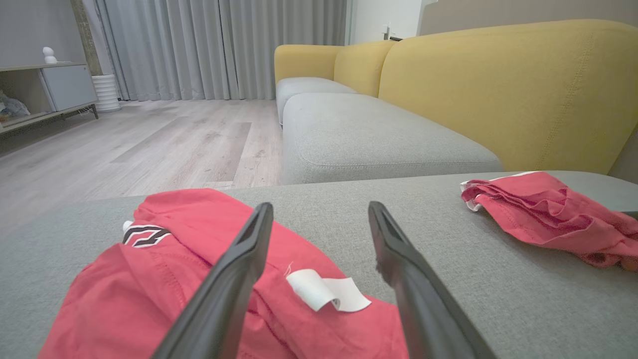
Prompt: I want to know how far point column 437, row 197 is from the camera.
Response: 331 millimeters.

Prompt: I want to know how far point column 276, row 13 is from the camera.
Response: 2884 millimeters.

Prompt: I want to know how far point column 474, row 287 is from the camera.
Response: 194 millimeters.

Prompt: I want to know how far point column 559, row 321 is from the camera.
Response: 169 millimeters.

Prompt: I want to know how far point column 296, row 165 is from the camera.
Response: 600 millimeters.

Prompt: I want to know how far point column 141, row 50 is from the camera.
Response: 2784 millimeters.

